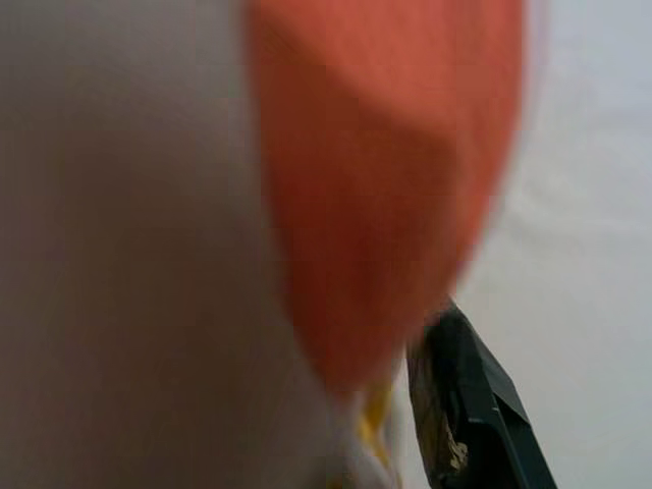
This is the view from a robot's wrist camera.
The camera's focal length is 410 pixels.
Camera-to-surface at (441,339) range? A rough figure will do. 8 cm
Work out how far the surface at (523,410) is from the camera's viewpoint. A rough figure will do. 7 cm
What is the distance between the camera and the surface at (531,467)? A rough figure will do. 6 cm
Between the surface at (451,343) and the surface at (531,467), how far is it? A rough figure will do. 2 cm
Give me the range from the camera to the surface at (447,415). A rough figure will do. 7 cm
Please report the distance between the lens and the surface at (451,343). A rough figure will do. 8 cm
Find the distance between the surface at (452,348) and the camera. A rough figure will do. 8 cm
